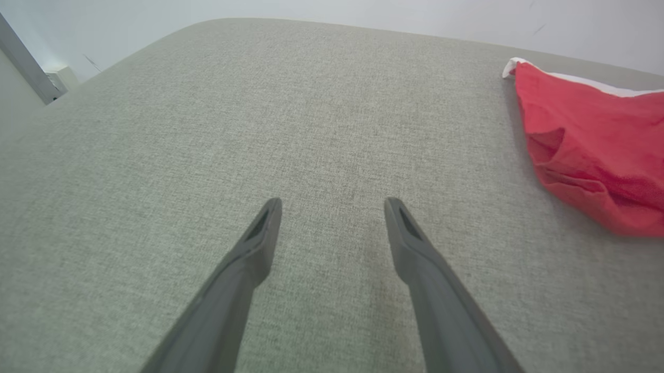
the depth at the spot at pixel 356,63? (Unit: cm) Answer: 26.1 cm
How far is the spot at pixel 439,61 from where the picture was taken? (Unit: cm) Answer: 27.0 cm
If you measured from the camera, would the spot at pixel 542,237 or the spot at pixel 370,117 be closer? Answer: The spot at pixel 542,237
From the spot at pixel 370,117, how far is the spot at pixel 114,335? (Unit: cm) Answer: 19.7 cm
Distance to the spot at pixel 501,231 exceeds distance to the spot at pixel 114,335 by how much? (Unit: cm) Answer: 2.9 cm
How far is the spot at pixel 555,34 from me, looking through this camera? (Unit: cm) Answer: 47.6 cm
